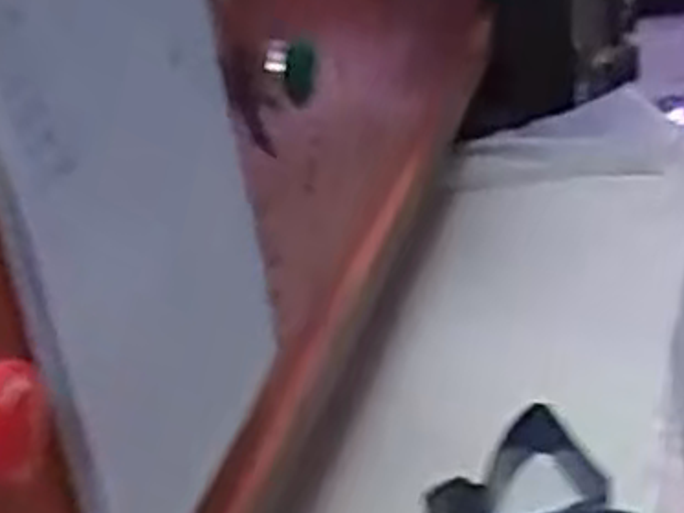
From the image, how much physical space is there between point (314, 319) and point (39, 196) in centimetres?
29.1

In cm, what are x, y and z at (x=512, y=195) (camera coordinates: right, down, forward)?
(14.0, -5.1, 112.0)

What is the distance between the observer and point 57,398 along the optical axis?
0.46m

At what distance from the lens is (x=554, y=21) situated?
1.21 meters

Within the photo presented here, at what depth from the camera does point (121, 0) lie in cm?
51.4

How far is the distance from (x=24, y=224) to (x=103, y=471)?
0.10m

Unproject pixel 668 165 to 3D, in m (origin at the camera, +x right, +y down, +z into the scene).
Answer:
(0.263, -0.074, 1.108)

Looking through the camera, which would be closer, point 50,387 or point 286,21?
point 50,387

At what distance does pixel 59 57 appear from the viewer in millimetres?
460

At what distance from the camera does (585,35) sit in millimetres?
1259

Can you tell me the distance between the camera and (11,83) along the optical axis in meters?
0.44

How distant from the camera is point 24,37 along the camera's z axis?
1.455ft

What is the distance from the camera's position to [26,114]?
17.47 inches

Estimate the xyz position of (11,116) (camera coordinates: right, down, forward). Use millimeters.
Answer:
(-110, -47, 437)

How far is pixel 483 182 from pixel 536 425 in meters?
0.39

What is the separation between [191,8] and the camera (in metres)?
0.58

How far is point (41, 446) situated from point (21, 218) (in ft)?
0.26

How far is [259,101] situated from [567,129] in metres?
0.51

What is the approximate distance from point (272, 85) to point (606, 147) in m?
0.50
